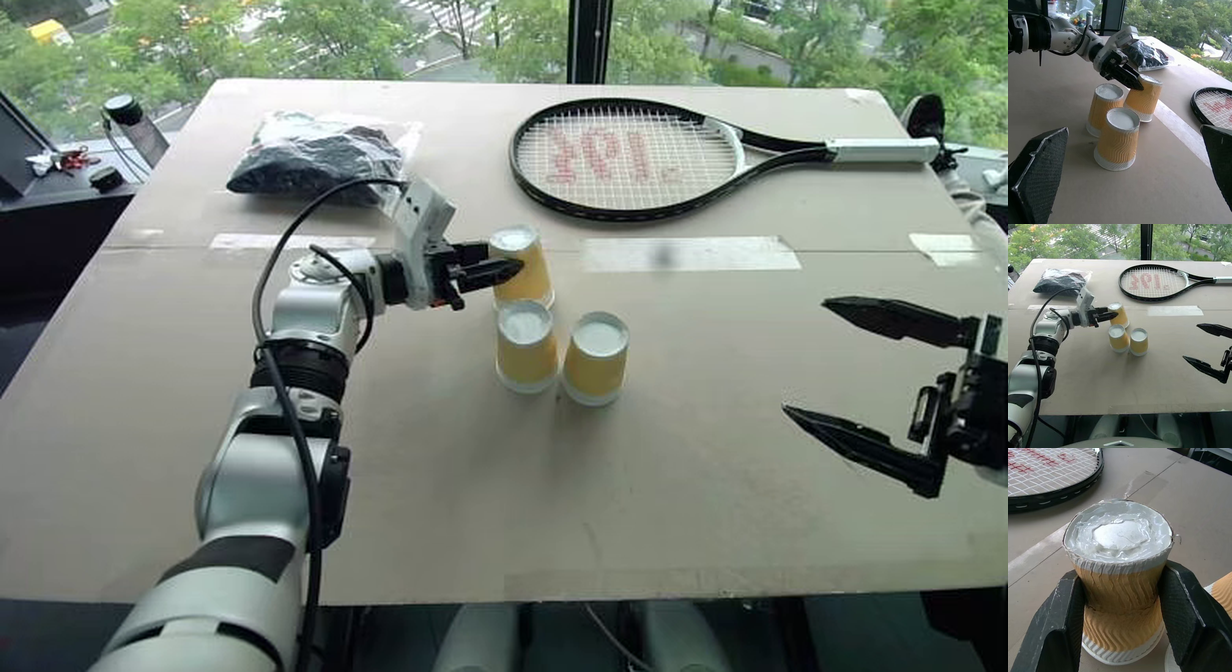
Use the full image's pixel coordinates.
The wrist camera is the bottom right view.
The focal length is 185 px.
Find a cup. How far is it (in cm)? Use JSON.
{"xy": [1119, 593], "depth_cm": 7.8}
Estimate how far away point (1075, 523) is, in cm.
9.5
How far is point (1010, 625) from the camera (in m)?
0.138
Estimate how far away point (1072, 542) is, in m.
0.084
